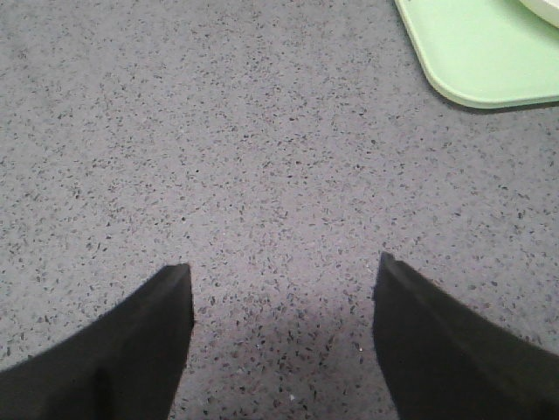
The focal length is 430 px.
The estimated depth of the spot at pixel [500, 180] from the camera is 25.1 centimeters.
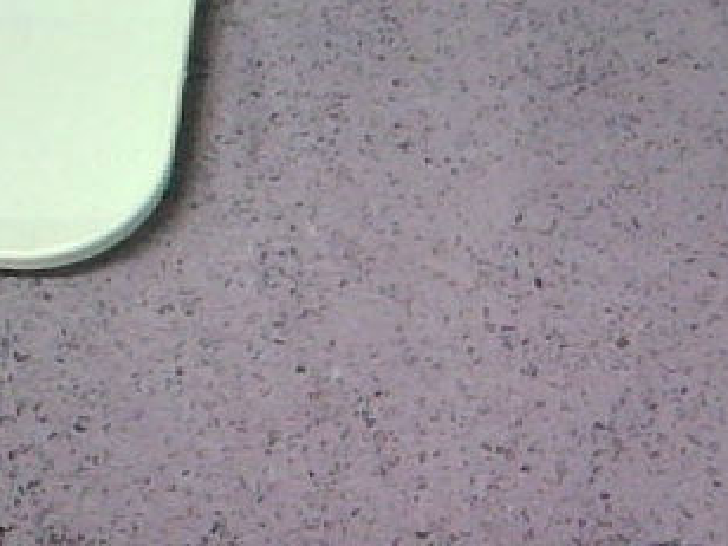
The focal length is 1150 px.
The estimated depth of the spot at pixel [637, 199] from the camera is 30.8 centimeters.
